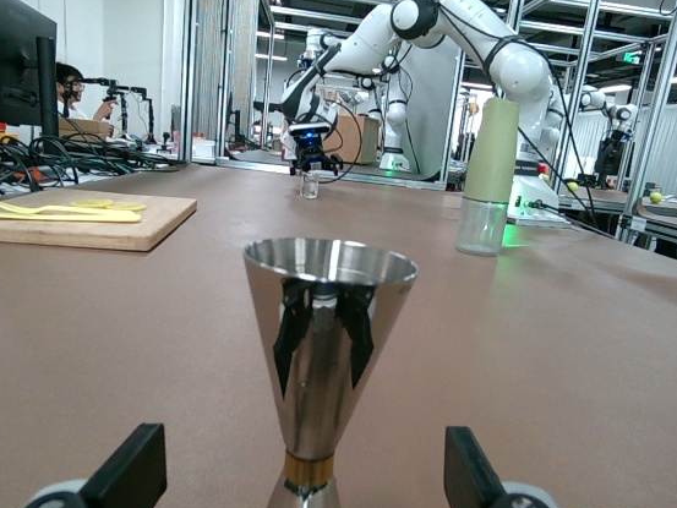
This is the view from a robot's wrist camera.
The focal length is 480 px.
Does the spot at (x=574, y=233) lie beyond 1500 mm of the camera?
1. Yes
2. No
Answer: 2
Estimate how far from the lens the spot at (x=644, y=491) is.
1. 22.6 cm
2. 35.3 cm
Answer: 1
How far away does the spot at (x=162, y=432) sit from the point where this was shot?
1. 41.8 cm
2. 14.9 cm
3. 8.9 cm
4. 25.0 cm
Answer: 2
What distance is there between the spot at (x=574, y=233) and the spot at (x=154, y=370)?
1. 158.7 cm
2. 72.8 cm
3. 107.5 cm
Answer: 3
